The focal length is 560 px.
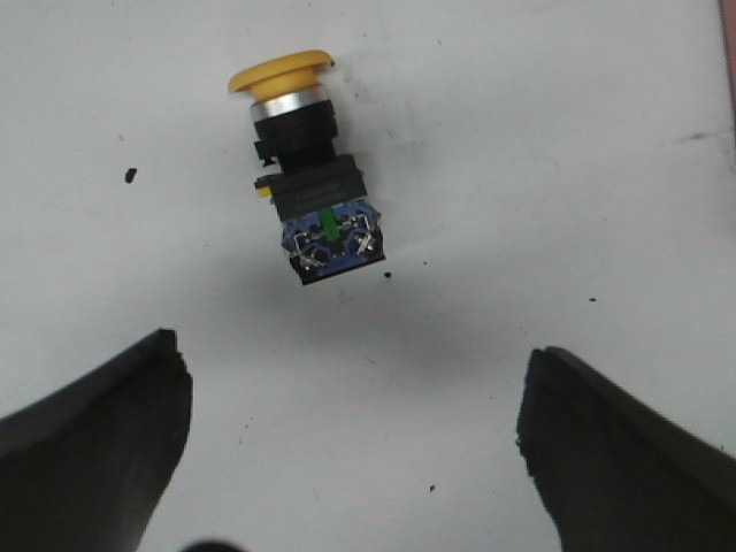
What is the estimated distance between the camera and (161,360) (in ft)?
0.33

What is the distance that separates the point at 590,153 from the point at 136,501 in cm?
20.9

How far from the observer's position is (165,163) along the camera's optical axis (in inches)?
8.38

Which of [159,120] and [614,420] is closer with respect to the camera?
[614,420]

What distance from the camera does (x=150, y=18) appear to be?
0.21 meters

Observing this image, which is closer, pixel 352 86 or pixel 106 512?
pixel 106 512

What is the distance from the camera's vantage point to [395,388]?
23.4cm

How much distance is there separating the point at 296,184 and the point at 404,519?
0.15 m

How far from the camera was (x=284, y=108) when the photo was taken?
189 mm

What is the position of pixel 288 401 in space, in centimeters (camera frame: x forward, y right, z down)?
(22.8, -3.3, 6.1)

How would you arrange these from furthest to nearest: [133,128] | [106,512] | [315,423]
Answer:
[315,423], [133,128], [106,512]

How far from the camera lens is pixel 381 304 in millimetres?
230

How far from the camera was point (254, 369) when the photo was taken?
0.23m

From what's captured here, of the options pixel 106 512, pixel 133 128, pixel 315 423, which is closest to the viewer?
pixel 106 512

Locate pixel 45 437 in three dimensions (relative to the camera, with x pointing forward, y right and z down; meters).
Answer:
(0.070, -0.040, 0.023)

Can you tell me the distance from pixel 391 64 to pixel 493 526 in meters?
0.20

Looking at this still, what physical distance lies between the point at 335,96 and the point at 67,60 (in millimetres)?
97

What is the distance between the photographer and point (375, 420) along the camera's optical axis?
0.23 meters

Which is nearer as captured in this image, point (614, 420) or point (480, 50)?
point (614, 420)

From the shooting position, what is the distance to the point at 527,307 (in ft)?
0.78

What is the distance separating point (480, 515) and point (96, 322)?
177 millimetres

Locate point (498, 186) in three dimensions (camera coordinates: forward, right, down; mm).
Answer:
(231, 53, -26)
